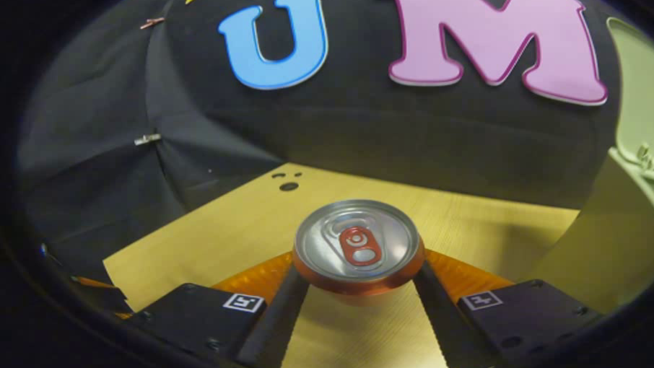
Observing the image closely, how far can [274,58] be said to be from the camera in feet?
1.238

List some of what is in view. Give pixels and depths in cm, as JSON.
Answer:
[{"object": "red pop can", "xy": [356, 245], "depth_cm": 10.8}]

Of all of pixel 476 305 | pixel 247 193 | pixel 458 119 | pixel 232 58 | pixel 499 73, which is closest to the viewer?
pixel 476 305

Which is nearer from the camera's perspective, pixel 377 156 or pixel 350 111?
pixel 350 111

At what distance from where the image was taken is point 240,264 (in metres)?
0.381

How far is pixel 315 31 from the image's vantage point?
299 mm

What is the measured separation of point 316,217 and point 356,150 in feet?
1.366

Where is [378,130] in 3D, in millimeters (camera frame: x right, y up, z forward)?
(104, 124, 431)

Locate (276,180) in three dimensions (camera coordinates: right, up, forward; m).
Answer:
(-0.162, 0.014, 0.682)

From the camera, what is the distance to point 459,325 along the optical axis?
5.6 centimetres

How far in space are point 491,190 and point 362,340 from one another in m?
0.446

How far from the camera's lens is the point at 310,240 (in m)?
0.114

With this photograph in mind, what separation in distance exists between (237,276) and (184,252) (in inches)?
17.16

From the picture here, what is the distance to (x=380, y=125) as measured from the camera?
41.8cm

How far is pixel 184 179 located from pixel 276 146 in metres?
0.394

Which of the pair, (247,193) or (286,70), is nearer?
(286,70)

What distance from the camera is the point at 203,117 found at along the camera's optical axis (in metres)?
0.497

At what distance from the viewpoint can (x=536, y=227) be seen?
305 millimetres
